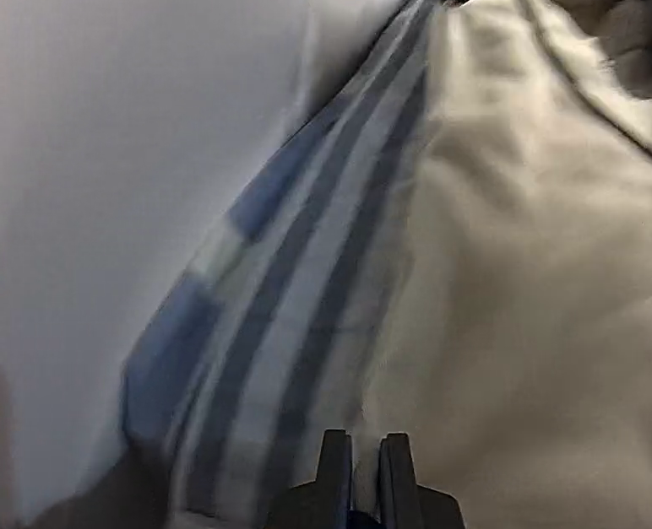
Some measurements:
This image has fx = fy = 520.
<question>camera to the spot at (x=260, y=204) distance pls
Say it as you would aloud.</question>
<answer>Twenty-three centimetres.</answer>
<question>Tell me the distance between the camera and the spot at (x=245, y=482). Say it as you would aloud.</question>
<answer>Fourteen centimetres.</answer>
<question>How far does the camera sit from the spot at (x=418, y=336)? Say it as you would aloud.</question>
<answer>Seventeen centimetres.</answer>
<question>Please compute the straight-line distance between the spot at (x=260, y=204) and the spot at (x=646, y=369). Say it as you would aloud.</question>
<answer>Seventeen centimetres.</answer>
<question>Please tell me the depth of the spot at (x=148, y=290) as seen from the camera. Say it as you would aloud.</question>
<answer>Nineteen centimetres.</answer>
<question>i need the depth for the spot at (x=385, y=352)
Say it as you would aloud.</question>
<answer>Seventeen centimetres.</answer>
<question>How far away from the viewer does the spot at (x=79, y=457) sit? Say it as you would aloud.</question>
<answer>Sixteen centimetres.</answer>
